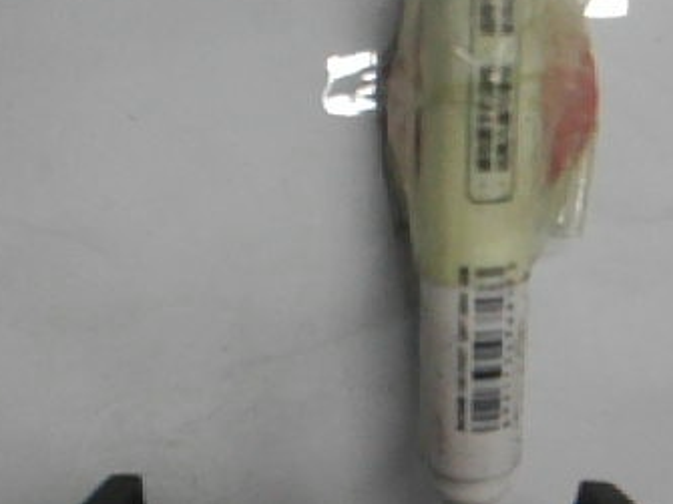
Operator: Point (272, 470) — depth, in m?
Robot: 0.160 m
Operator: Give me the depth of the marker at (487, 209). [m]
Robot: 0.123 m
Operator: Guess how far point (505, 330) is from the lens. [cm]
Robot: 12.9 cm
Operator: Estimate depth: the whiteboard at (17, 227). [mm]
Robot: 146 mm
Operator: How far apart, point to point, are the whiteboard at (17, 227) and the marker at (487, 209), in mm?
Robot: 69 mm
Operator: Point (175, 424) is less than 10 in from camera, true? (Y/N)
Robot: Y
